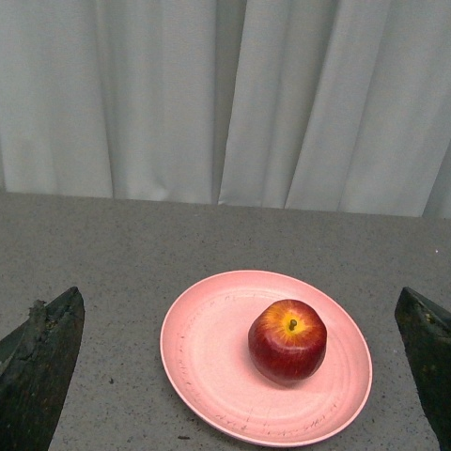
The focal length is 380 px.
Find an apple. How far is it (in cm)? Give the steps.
Pixel: (288, 334)
Edges: (259, 371), (316, 314)
Size in the image = √((316 − 259)² + (371 − 314)²) = 81 px
Actual size ≈ 8.1 cm
Distance = focal length × actual size ÷ size in the image = 380 × 8.1 ÷ 81 = 38.0 cm
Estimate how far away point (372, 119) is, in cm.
61.6
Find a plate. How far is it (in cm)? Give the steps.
Pixel: (213, 375)
Edges: (163, 324), (369, 392)
Size in the image = √((369 − 163)² + (392 − 324)²) = 217 px
Actual size ≈ 22.2 cm
Distance = focal length × actual size ÷ size in the image = 380 × 22.2 ÷ 217 = 38.9 cm
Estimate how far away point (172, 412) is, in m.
0.363
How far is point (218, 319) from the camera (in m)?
0.458
